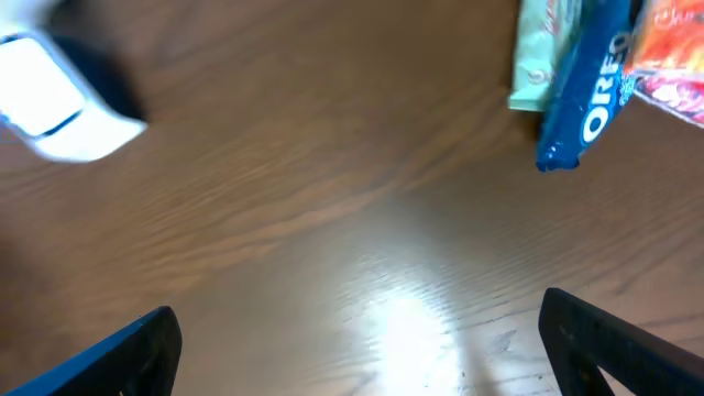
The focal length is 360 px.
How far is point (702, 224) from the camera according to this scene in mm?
325

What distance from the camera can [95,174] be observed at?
43.6cm

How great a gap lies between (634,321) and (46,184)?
2.266 feet

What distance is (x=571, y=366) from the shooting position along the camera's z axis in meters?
0.083

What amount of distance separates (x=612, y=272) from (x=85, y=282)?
0.618 m

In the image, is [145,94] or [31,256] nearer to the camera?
[145,94]

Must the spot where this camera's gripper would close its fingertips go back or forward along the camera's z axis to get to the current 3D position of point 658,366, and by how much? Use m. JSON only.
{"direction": "back", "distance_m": 0.036}

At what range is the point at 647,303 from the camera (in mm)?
344

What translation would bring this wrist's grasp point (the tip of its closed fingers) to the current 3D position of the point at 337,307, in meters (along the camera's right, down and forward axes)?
(-0.013, 0.091, 0.310)

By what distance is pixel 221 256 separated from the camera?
42.2 centimetres

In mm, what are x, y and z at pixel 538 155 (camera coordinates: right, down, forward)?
(164, -35, 308)

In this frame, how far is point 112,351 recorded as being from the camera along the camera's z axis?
2.70 inches

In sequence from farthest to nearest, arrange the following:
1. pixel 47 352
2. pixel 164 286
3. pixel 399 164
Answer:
pixel 47 352
pixel 164 286
pixel 399 164

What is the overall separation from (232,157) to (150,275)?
0.630ft

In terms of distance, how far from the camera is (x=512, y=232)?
1.170 ft

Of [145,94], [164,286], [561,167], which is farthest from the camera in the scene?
[164,286]

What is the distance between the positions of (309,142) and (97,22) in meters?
0.283

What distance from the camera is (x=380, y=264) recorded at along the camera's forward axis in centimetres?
38.7

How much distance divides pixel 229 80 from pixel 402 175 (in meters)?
0.212

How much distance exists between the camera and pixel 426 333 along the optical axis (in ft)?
1.281

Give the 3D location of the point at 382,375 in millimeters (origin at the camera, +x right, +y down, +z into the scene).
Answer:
(38, 206, 408)

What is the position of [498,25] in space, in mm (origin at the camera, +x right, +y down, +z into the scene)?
(139, -158, 328)

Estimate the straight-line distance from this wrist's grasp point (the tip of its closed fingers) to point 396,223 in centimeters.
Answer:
28.6

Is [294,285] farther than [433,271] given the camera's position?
Yes

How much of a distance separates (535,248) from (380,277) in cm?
16.0

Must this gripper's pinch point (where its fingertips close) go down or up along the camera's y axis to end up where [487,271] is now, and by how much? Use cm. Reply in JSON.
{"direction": "down", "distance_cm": 4.2}
